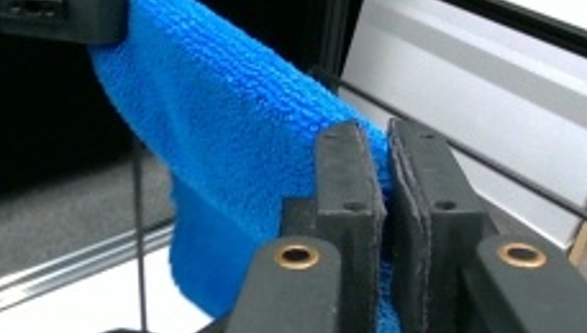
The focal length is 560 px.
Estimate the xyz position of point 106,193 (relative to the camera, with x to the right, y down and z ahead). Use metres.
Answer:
(-0.524, 0.073, 1.609)

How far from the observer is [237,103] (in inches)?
6.14

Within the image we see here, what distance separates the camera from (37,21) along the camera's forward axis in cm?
18.0

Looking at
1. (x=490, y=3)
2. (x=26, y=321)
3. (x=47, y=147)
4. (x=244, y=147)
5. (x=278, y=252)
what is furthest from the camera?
(x=47, y=147)

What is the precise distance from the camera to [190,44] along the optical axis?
167 mm

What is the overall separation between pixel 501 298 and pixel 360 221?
0.02 m

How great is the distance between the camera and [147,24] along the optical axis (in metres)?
0.18

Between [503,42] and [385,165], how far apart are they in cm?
142.3

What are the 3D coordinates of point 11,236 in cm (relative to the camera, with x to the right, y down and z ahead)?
(-69.5, 17.2, 142.9)

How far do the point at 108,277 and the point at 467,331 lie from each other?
0.49 meters

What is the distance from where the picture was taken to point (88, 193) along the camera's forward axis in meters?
1.60

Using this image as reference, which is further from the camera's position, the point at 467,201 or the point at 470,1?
the point at 470,1

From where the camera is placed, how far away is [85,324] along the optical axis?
0.48 meters

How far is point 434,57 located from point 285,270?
63.04 inches

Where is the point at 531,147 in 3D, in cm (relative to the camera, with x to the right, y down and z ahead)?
(62.6, -5.1, 142.6)

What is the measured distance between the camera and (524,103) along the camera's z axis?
1404mm

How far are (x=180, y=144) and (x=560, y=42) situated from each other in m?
0.97

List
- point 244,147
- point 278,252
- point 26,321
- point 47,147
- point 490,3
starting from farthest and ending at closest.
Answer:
point 47,147 > point 490,3 > point 26,321 > point 244,147 > point 278,252

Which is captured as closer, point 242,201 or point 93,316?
point 242,201

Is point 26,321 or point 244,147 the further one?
point 26,321

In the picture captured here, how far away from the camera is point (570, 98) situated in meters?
1.30

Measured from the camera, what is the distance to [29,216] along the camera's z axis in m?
1.50
